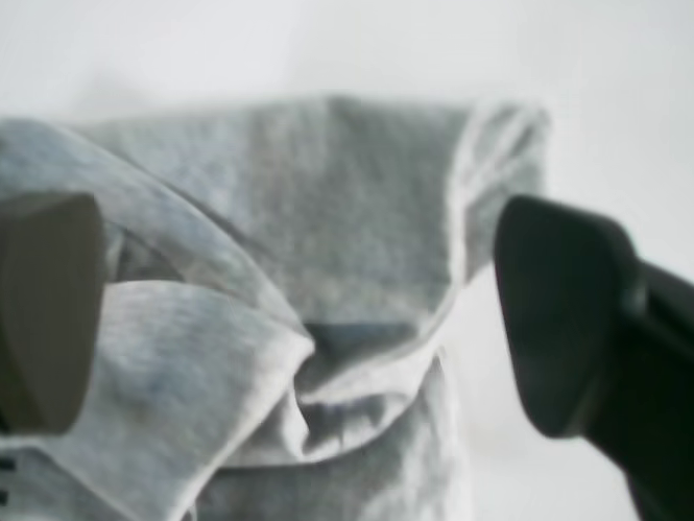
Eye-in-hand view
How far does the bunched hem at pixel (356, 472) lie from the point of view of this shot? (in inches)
8.4 inches.
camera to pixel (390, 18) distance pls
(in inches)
8.6 inches.
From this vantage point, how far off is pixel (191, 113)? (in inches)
9.2 inches.
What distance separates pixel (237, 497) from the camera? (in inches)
8.7 inches.
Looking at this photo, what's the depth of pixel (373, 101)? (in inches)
8.6 inches.
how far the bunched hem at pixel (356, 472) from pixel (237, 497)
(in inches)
1.9 inches.
